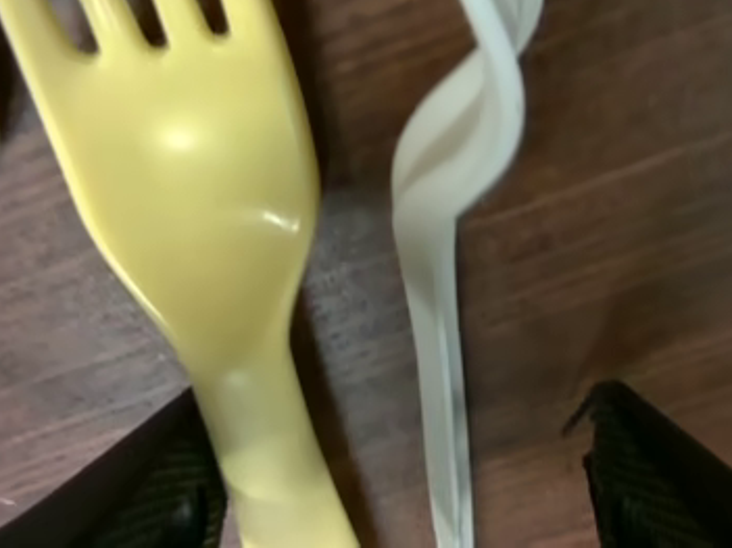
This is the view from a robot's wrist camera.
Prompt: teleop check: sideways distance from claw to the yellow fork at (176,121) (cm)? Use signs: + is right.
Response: -2.2

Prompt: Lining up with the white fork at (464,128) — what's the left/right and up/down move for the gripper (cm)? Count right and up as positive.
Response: (0.6, 4.5)

